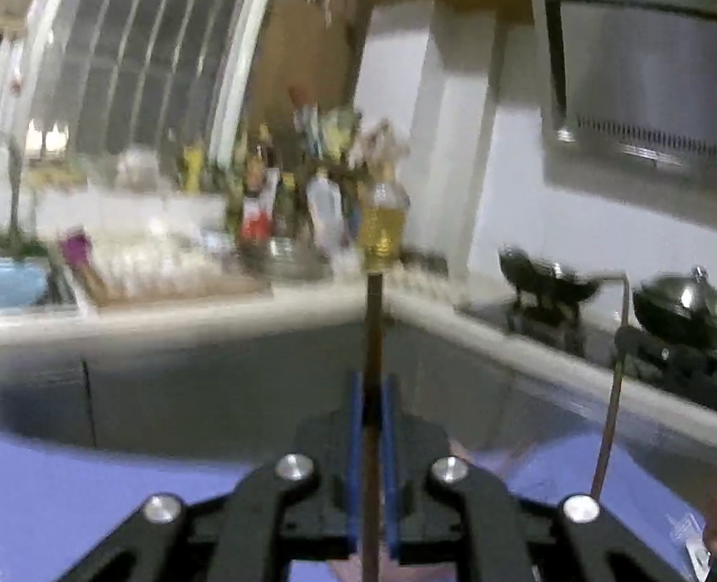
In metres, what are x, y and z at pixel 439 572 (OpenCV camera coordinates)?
(0.085, 0.302, 0.376)

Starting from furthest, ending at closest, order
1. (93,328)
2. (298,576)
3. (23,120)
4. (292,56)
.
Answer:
(292,56), (23,120), (93,328), (298,576)

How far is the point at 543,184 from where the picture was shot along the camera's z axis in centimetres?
132.0

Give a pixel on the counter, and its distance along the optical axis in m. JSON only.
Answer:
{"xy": [156, 314], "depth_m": 0.675}

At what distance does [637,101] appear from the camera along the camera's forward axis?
2.973ft

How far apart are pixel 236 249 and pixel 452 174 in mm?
814

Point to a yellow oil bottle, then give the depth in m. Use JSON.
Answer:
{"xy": [381, 221], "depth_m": 1.284}

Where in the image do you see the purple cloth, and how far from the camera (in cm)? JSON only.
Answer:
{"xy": [88, 527], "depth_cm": 32.8}

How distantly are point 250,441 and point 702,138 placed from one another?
140.4 centimetres

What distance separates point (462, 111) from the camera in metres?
1.39

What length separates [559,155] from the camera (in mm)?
1267

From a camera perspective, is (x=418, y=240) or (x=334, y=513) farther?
(x=418, y=240)

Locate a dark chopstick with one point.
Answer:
(372, 472)

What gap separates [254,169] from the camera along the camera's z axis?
52.57 inches

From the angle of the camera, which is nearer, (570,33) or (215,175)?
(570,33)

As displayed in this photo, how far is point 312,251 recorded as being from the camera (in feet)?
3.87

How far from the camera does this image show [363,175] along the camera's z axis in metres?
1.37

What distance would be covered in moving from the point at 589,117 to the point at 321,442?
4.221 feet

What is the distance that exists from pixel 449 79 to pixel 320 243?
79.1 centimetres

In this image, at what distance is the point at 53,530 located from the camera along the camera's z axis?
30.2 cm

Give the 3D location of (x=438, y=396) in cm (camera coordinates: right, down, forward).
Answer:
(20.0, 26.5, 102.6)
